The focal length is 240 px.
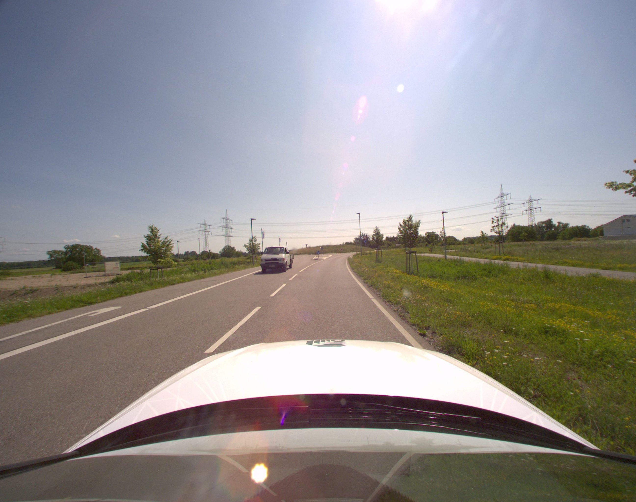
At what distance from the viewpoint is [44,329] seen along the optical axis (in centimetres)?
520

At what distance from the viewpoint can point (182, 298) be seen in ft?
27.4

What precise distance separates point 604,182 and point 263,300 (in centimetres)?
815

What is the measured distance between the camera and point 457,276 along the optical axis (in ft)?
44.9

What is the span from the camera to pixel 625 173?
3974 mm

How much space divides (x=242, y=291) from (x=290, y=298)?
8.95 feet

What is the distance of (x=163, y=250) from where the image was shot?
1580 centimetres

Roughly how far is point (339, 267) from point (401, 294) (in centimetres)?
1235

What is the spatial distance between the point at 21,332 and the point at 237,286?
6.19 m

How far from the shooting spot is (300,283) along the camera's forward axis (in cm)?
1108

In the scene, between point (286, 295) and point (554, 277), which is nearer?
point (286, 295)

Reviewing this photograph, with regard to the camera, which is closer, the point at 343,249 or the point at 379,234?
the point at 379,234

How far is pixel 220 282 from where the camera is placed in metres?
12.4

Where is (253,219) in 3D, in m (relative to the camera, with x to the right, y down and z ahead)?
(-7.55, -3.29, 25.98)

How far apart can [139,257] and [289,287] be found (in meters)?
10.8

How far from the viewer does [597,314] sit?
6.31 meters

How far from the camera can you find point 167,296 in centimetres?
883

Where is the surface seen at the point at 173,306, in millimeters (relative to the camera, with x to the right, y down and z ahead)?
(-4405, 1645, 7020)

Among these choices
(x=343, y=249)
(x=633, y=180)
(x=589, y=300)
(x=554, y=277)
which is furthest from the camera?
(x=343, y=249)

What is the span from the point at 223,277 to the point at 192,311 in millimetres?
9730

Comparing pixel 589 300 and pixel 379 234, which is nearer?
pixel 589 300

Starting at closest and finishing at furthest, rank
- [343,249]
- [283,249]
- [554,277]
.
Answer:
[554,277] → [283,249] → [343,249]

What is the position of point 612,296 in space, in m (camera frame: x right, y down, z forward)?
(9.88, 1.57, 8.12)
